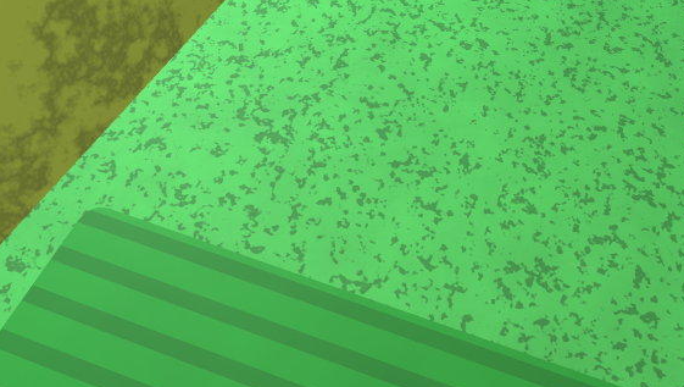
The distance between the camera and pixel column 520, row 23 comes out to 0.361m.
Pixel column 267, row 305 appears at a camera distance of 0.252m.
Pixel column 188, row 235 appears at a camera distance of 0.276m.
From the camera's viewpoint, the farther of pixel column 657, row 76 and pixel column 616, row 359 is pixel column 657, row 76.
Comparing how far pixel column 272, row 182 and pixel column 84, row 352 are from the camera, the farther is pixel column 272, row 182.
The distance of pixel column 188, row 235 from pixel column 267, row 305 is about 0.071m.
The 3D distance between pixel column 84, row 352 and pixel column 616, row 359 comes to 0.305m.
The estimated distance from pixel column 657, row 76 to pixel column 272, row 182 is 0.319m.
